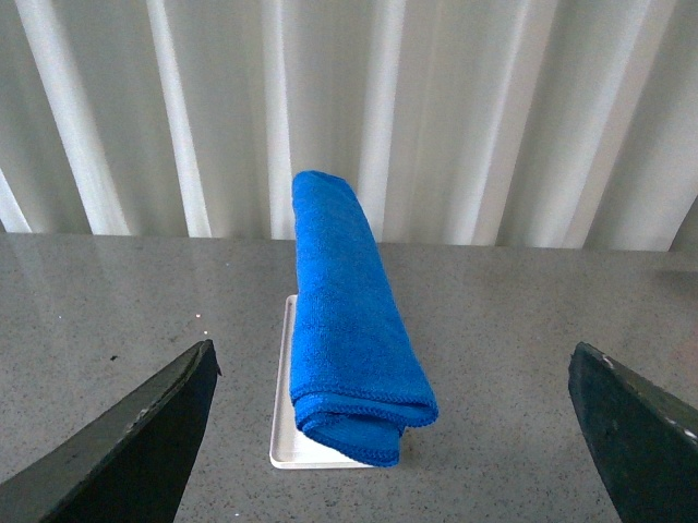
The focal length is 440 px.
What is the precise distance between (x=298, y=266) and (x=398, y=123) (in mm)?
333

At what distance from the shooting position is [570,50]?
1.927ft

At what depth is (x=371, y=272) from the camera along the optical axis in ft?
1.255

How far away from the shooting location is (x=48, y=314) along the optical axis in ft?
1.768

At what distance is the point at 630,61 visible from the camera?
0.558m

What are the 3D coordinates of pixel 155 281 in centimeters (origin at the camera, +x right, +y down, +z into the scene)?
(-27.3, 1.9, 61.2)

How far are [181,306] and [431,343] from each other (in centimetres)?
32.2

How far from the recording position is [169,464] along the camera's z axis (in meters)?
0.080

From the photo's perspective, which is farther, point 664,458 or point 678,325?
point 678,325

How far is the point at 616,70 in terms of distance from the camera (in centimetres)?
56.8

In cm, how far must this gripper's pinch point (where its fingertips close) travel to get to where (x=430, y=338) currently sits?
44.6

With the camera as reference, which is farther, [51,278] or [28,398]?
[51,278]

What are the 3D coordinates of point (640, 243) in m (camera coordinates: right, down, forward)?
(0.511, -0.043, 0.755)

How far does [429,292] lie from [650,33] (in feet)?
1.410

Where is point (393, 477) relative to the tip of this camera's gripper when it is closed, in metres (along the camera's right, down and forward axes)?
(0.029, 0.158, 0.270)

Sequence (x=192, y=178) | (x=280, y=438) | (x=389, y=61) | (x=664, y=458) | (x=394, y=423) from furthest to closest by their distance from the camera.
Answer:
(x=192, y=178)
(x=389, y=61)
(x=280, y=438)
(x=394, y=423)
(x=664, y=458)

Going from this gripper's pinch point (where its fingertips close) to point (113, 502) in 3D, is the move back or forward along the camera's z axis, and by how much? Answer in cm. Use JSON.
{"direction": "back", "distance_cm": 3.8}

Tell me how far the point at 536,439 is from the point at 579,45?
51.1 centimetres

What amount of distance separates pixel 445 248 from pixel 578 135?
25.9cm

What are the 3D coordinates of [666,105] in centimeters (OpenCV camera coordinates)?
(46.5, -23.9, 63.1)

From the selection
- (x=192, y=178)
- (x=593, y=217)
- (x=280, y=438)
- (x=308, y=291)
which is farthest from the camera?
(x=593, y=217)

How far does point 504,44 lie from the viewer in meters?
0.566

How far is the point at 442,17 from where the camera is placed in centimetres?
56.0

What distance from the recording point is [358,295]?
0.347 m

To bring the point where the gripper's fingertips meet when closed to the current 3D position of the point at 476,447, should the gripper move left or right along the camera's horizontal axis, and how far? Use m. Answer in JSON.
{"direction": "right", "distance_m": 0.109}

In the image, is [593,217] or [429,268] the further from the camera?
[593,217]

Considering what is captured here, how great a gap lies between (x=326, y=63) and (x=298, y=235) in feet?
0.972
